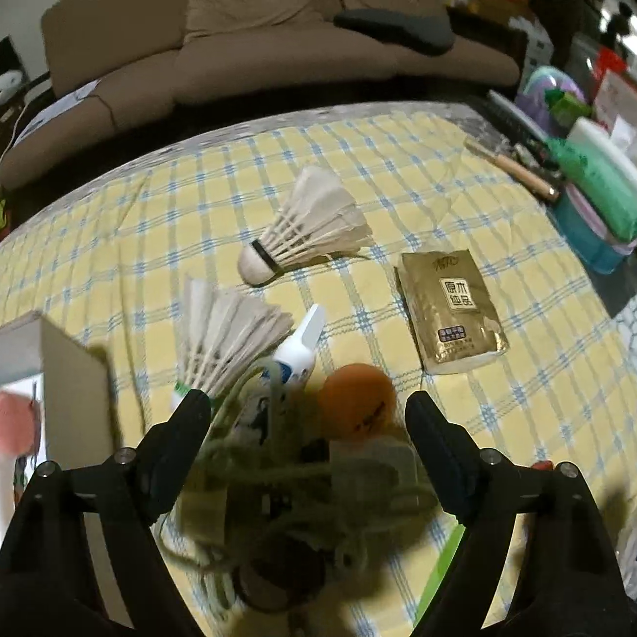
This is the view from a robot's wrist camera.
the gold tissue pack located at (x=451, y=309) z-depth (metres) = 0.155
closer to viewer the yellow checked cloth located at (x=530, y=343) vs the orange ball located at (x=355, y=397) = orange ball
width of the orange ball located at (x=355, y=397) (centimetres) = 3.6
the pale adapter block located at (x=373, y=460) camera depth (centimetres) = 12.5
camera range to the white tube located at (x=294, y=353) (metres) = 0.157
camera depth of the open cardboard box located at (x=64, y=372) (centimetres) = 11.6
